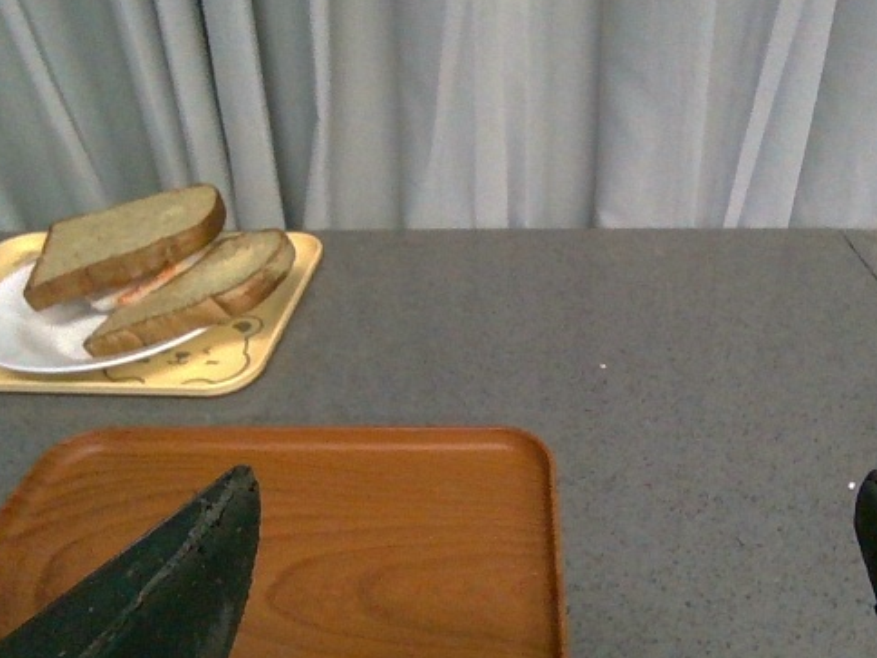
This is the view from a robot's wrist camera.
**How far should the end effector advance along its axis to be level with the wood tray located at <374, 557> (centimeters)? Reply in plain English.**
Moving straight along its axis, the tool tip reaches the level of the wood tray located at <374, 557> after 18.9 cm.

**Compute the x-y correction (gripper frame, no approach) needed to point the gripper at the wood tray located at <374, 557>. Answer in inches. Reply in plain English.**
The in-plane displacement from the gripper axis to the wood tray located at <374, 557> amounts to 2.9 in to the left and 8.7 in down.

